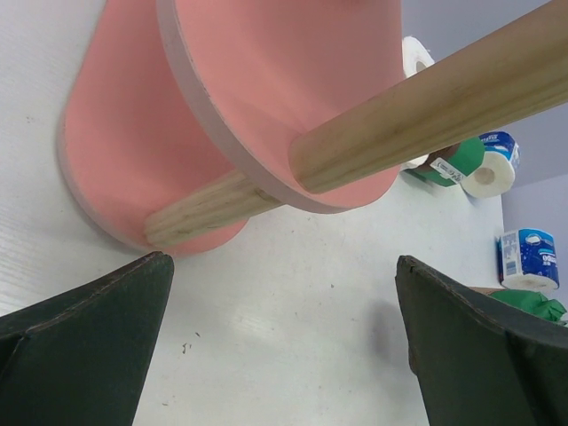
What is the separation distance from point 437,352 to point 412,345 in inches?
0.96

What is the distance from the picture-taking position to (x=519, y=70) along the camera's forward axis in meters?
0.112

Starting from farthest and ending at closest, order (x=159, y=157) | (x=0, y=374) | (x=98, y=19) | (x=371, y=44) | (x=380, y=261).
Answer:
1. (x=380, y=261)
2. (x=98, y=19)
3. (x=159, y=157)
4. (x=371, y=44)
5. (x=0, y=374)

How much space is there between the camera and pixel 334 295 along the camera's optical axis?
0.463 m

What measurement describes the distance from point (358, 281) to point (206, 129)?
379 mm

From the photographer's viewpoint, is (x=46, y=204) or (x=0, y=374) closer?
(x=0, y=374)

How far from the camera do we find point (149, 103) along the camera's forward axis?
328 millimetres

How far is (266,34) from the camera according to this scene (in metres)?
0.194

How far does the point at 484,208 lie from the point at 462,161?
312 millimetres

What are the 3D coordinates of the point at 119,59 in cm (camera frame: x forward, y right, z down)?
(31.9, -13.5, -12.6)

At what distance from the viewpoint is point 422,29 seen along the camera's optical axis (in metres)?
0.669

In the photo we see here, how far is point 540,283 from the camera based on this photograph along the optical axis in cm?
77.7

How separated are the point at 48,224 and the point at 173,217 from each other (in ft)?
0.317

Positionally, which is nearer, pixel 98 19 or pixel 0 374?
pixel 0 374

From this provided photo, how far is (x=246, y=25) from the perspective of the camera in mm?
185

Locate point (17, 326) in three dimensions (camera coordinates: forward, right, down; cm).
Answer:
(7.8, -5.4, 2.3)

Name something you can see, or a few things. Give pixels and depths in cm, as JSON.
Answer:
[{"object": "wooden post", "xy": [471, 84], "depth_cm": 12.1}]

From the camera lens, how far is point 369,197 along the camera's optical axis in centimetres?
22.1
